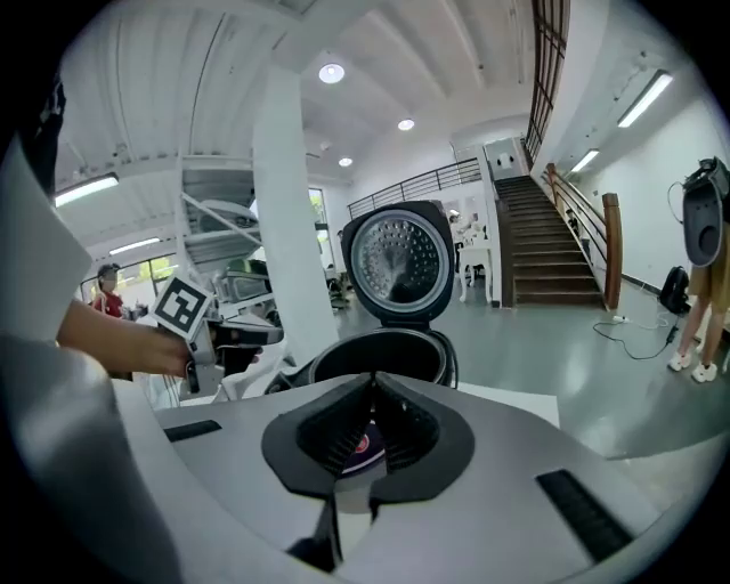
Distance from pixel column 219, row 283 to pixel column 226, row 300?
(1) 7.7 cm
(2) 13.7 cm
2
Guess how far pixel column 502, row 201 is from the lens.
(1) 247.0 cm
(2) 155.4 cm
2
Depth comparison between pixel column 351, row 388 and pixel column 469, row 187: which is farther?
(1) pixel column 351, row 388
(2) pixel column 469, row 187
2
does pixel column 219, row 283 exceed 48 cm in distance from the camera
(1) No
(2) Yes
2
